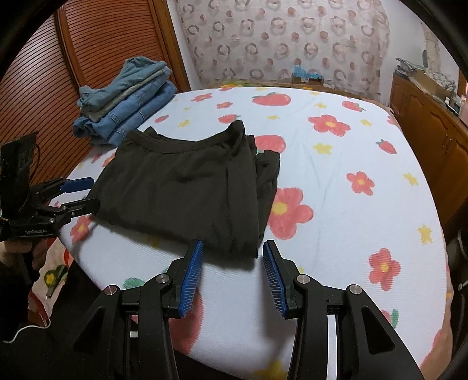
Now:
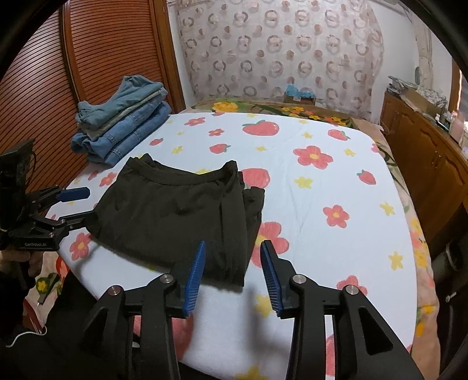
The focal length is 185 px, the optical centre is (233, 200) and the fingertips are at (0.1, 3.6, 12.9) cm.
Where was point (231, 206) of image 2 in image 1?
[238, 171]
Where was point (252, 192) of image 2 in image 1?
[265, 156]
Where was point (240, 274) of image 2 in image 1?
[251, 247]
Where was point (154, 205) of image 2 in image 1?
[154, 175]
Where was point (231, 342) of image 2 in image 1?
[244, 330]
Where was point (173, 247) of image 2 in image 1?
[178, 218]
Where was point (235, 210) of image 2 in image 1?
[243, 175]
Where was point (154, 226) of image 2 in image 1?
[155, 197]
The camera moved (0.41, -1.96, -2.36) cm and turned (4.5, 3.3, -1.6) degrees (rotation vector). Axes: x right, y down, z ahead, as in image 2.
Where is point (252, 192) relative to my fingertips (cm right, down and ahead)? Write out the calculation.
Same point in image 1: (265, 156)
Lens distortion: small
Corrected for the turn = (265, 156) rotated by (-4.5, -3.3, 1.6) degrees = (255, 172)
Disparity in y = 172 - 192 = -20 px
Pixels from centre = 172 - 200 = -28 px
Depth = (focal length * move down - pixels from centre * move ahead) / disparity = (185 * (-1.96) - (-28) * (-2.36)) / (-20) = (-362.6 - 66.08) / (-20) = -428.68 / (-20) = 21.4 cm
Right of the camera = (x - centre x) * depth / focal length = (252 - 233) * 21.4 / 185 = 2.2 cm
Down from the camera = (y - centre y) * depth / focal length = (192 - 200) * 21.4 / 185 = -0.9 cm
From the fingertips = (right, down, depth) - fingertips = (2.2, -0.9, 21.4) - (0.1, 3.6, 12.9) = (2.1, -4.5, 8.5) cm
If I closed now, would that point be between the fingertips? no
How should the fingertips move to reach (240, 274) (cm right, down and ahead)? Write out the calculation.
Same point in image 1: (251, 247)
Lens distortion: too large to triangulate
Estimated depth: about 14.4 cm
Right of the camera: about 0.6 cm
Down from the camera: about 6.2 cm
From the fingertips = (right, down, depth) - fingertips = (0.6, 6.2, 14.4) - (0.1, 3.6, 12.9) = (0.5, 2.6, 1.5) cm
If I closed now, would that point be between the fingertips? no
